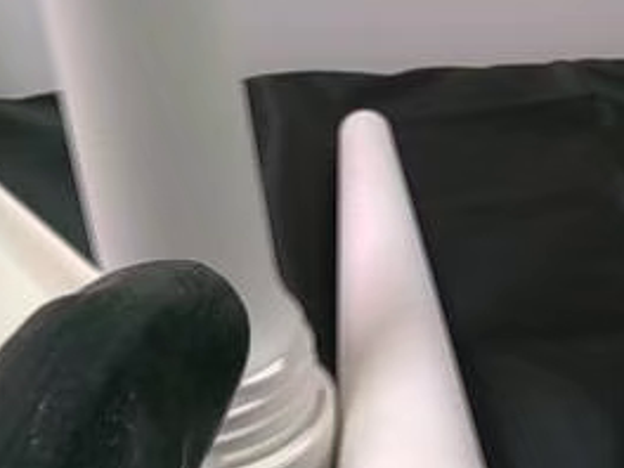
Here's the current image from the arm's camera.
* **farther object (the spot at pixel (x=596, y=69) | the spot at pixel (x=124, y=410)):** The spot at pixel (x=596, y=69).
* **farther object (the spot at pixel (x=180, y=421) | the spot at pixel (x=570, y=176)):** The spot at pixel (x=570, y=176).
* **farther object (the spot at pixel (x=343, y=372) | the spot at pixel (x=154, y=270)):** The spot at pixel (x=343, y=372).
* **dist the spot at pixel (x=343, y=372) to the spot at pixel (x=596, y=69):** 38.1 cm.
* **lens-to-spot at pixel (x=43, y=379) distance:** 7.2 cm.
